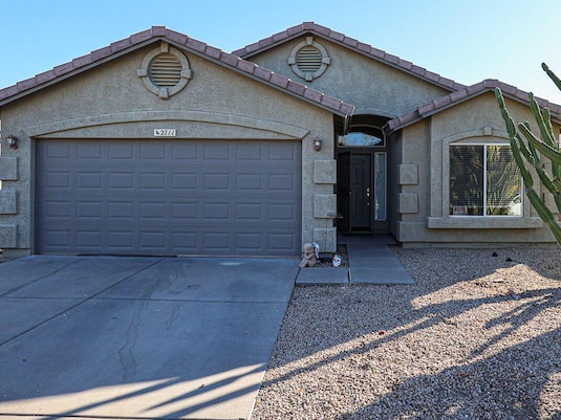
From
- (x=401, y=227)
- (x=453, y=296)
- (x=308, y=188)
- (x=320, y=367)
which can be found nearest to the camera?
(x=320, y=367)

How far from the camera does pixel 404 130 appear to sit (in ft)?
38.4

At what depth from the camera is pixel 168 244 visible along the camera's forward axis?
1021 centimetres

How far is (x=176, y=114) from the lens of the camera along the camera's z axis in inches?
393

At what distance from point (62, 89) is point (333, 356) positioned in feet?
26.4

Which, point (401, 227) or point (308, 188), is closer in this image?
point (308, 188)

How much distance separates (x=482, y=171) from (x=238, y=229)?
5.39m

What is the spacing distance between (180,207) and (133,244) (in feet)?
3.71

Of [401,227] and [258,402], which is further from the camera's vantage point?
[401,227]

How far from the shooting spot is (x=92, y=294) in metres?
7.24

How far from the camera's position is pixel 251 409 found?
12.3 feet

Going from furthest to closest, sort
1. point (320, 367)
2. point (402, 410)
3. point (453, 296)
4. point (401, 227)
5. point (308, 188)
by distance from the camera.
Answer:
point (401, 227), point (308, 188), point (453, 296), point (320, 367), point (402, 410)

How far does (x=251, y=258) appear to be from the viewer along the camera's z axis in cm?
995

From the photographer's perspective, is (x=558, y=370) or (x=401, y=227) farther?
(x=401, y=227)

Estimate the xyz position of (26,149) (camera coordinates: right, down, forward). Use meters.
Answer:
(-4.74, -1.17, 10.42)

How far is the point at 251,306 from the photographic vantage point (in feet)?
21.4

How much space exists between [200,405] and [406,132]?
29.8 feet

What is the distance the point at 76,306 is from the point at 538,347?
204 inches

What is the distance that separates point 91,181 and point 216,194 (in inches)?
94.8

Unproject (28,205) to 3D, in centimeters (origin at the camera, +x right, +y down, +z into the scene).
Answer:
(-467, -10, 1038)

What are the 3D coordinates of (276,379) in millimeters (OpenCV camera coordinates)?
(-18, 1336, 4244)

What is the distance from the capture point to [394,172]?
1286cm

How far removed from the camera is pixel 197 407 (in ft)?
12.5
